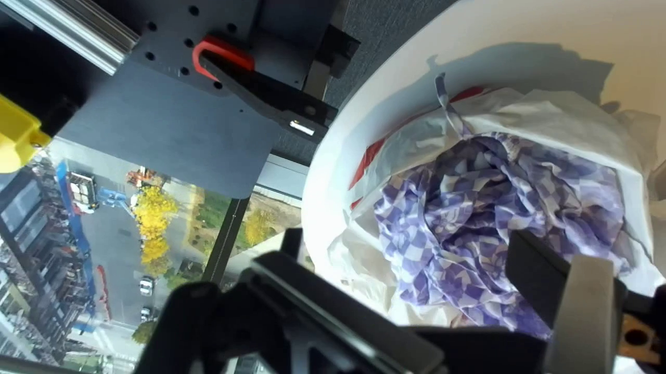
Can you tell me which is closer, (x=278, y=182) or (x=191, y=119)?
(x=191, y=119)

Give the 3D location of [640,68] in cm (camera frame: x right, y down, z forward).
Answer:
(26.5, -10.5, 33.2)

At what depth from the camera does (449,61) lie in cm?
35.4

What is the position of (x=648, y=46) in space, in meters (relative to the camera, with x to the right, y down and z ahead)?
(0.261, -0.119, 0.318)

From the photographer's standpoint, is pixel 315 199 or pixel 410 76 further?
pixel 315 199

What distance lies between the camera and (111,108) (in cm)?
36.1

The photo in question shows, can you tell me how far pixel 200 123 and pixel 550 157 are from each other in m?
0.34

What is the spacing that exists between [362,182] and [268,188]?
1.33m

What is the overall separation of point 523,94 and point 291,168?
1324mm

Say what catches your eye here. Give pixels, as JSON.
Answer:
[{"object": "red-handled clamp", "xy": [262, 96]}, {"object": "strap", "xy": [448, 104]}]

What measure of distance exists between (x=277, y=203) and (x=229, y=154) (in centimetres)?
145.6

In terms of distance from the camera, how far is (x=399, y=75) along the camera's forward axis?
0.37m

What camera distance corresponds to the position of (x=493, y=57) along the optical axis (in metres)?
0.34

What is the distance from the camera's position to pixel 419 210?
414 millimetres

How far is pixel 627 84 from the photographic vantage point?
34.4 centimetres

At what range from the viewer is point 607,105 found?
373 millimetres

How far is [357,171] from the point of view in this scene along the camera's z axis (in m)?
0.47

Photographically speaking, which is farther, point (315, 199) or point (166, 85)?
point (315, 199)
